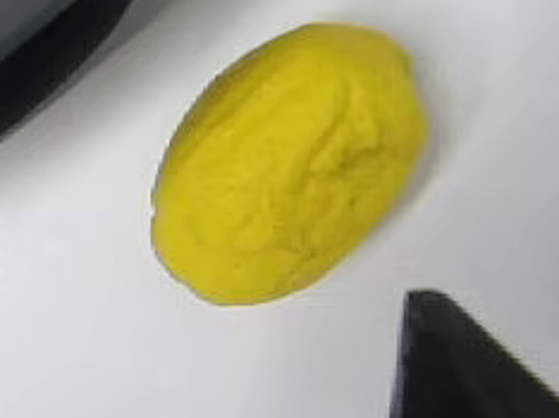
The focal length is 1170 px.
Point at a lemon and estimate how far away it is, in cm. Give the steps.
Location: (292, 166)
Edges: (173, 276), (403, 46)
Span in pixels = √((403 − 173)² + (276 − 46)²) = 325 px
Real span ≈ 7.0 cm
Depth = focal length × real span ÷ span in pixels = 1170 × 7.0 ÷ 325 = 25.2 cm
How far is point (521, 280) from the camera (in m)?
0.274
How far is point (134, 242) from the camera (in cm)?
29.3
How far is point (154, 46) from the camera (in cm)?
29.1
